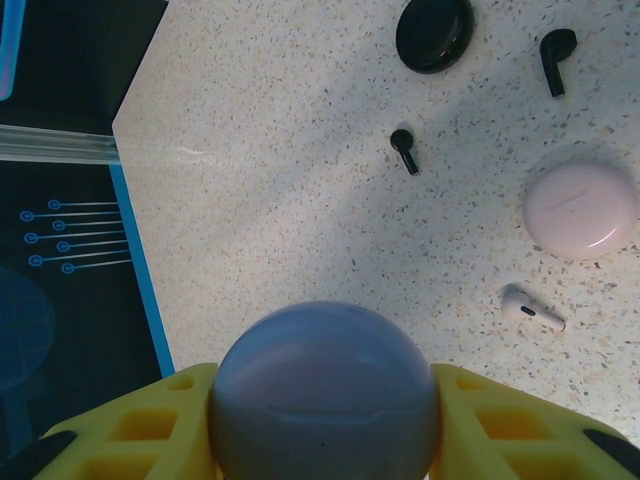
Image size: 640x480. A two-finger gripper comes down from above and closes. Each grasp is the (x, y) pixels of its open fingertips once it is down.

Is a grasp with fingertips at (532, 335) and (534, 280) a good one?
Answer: Yes

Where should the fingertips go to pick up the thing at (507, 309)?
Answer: [[528, 340], [538, 276]]

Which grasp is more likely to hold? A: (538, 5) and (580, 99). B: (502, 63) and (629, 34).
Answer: B

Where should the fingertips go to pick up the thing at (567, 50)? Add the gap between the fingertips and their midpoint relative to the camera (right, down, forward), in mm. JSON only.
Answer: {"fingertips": [[525, 82], [597, 24]], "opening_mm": 38, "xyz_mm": [124, -99, 203]}

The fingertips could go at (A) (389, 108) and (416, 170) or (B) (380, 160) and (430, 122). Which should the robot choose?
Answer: B

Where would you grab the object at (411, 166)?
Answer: [[375, 162], [437, 120]]

